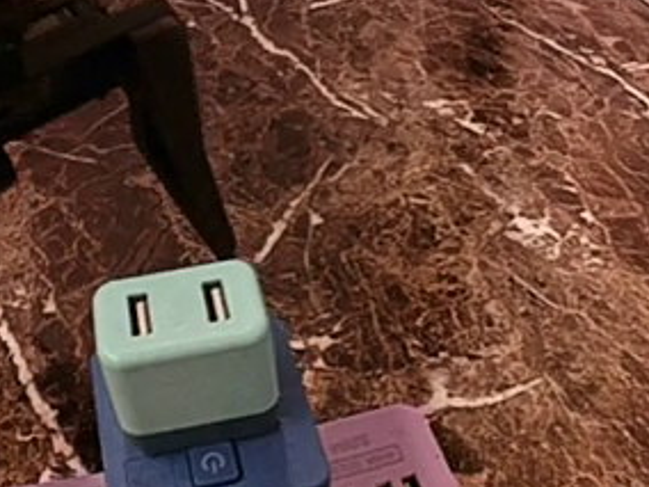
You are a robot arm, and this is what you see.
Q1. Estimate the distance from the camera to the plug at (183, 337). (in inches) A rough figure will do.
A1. 7

